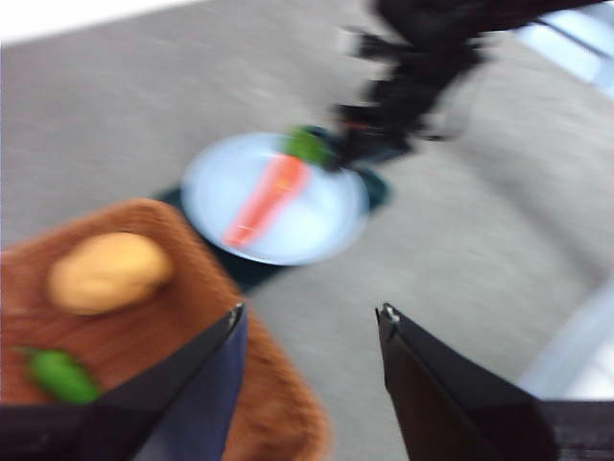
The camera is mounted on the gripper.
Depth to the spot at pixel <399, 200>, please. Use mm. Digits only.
576
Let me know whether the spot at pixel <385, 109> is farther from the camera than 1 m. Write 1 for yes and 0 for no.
0
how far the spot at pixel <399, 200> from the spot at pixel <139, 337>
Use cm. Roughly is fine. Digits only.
35
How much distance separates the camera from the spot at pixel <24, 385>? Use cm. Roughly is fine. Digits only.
34
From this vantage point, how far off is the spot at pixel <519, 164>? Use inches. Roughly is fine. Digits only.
26
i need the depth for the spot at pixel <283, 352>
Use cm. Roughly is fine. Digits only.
42
